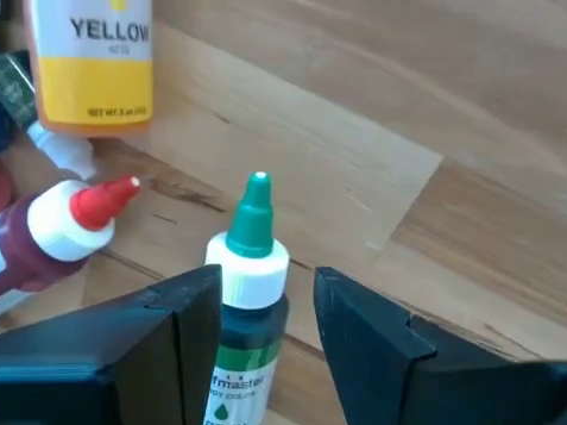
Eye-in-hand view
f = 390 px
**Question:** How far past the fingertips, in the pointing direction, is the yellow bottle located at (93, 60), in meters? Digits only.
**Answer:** 0.016

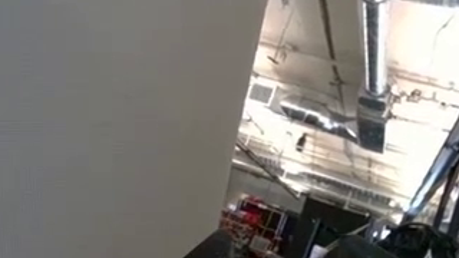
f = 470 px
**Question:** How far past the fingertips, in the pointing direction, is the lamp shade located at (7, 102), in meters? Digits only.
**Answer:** 0.030

